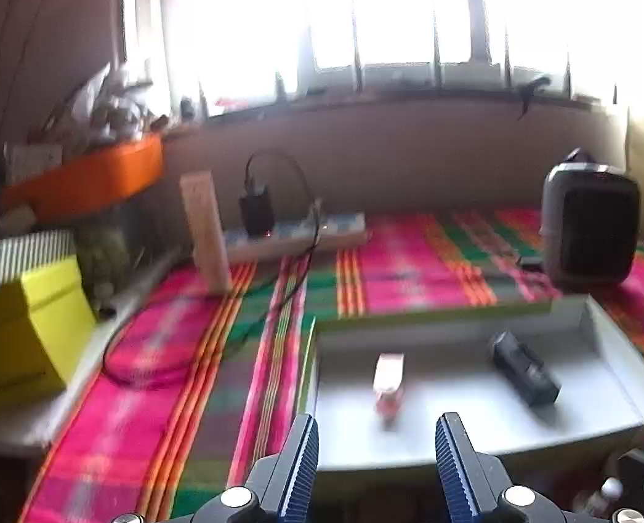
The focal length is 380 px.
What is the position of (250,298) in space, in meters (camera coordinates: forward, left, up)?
(0.434, 0.083, -0.041)

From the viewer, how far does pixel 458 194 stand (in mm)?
658

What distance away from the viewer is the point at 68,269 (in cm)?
39.9

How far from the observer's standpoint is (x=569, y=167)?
32.6 centimetres

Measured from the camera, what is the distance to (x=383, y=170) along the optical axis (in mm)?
652

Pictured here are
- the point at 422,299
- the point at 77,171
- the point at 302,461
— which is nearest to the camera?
the point at 302,461

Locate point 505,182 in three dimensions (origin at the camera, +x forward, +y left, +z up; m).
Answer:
(0.647, -0.336, 0.161)

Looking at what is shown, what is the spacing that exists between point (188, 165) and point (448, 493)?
0.68 m

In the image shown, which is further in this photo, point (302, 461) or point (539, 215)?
point (539, 215)

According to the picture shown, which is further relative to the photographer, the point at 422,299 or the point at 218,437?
the point at 422,299

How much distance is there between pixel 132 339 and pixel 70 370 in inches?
3.34

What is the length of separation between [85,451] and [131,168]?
1.300 feet

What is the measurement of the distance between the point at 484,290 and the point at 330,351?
0.590 ft

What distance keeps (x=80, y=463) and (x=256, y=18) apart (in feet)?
2.37

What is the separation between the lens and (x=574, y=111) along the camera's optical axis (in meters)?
0.60

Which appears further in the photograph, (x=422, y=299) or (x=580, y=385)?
(x=422, y=299)

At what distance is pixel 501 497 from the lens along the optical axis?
0.206 ft

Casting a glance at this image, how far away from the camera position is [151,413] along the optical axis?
0.28 metres

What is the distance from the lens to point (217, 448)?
0.775 feet

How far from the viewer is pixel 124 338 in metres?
0.40

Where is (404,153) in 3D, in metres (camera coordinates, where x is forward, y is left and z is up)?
(0.642, -0.138, 0.194)

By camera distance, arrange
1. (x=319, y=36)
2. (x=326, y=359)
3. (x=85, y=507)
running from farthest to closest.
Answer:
(x=319, y=36)
(x=326, y=359)
(x=85, y=507)

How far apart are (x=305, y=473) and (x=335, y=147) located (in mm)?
610
